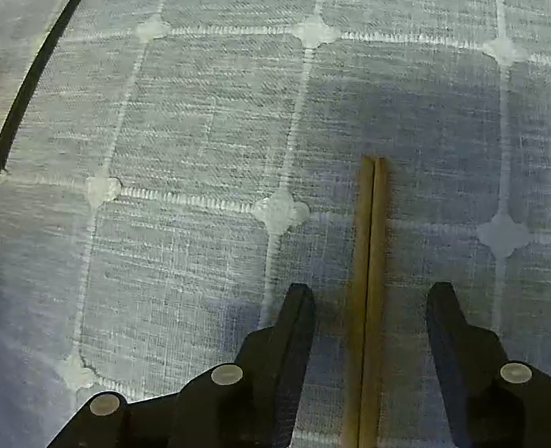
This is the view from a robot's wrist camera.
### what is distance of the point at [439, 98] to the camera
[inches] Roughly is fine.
5 in

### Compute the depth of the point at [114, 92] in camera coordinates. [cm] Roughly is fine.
16 cm

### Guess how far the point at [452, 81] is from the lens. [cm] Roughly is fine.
13 cm

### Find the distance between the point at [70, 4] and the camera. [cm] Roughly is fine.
18 cm

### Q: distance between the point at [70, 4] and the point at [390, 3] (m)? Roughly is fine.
0.16 m

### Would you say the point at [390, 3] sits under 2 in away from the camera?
No

